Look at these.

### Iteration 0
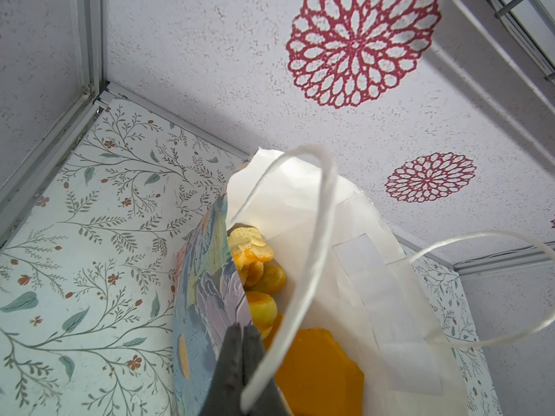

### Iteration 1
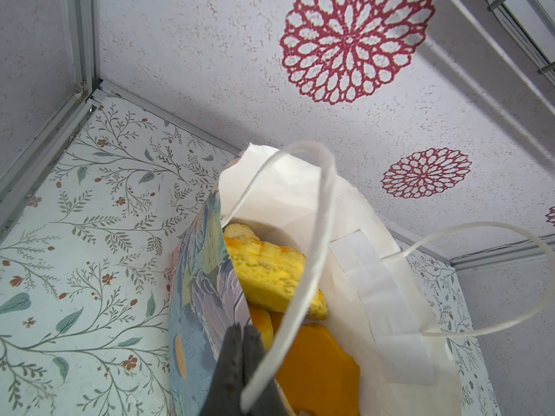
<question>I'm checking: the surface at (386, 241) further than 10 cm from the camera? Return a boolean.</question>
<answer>True</answer>
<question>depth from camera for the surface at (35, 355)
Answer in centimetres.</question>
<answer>22.6</answer>
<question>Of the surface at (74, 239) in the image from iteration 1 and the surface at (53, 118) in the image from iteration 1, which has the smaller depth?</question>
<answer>surface at (74, 239) in the image from iteration 1</answer>
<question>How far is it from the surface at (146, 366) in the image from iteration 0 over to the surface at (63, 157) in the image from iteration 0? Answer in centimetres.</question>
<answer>31.7</answer>
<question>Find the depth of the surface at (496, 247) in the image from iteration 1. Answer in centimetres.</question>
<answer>84.2</answer>
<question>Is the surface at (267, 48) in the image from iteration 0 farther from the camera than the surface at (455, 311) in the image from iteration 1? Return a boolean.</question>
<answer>False</answer>
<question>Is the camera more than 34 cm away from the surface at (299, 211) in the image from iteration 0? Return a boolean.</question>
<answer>False</answer>
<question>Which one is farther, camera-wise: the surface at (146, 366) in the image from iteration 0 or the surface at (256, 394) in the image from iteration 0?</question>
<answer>surface at (146, 366) in the image from iteration 0</answer>
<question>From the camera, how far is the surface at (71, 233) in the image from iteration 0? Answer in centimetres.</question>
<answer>28.7</answer>
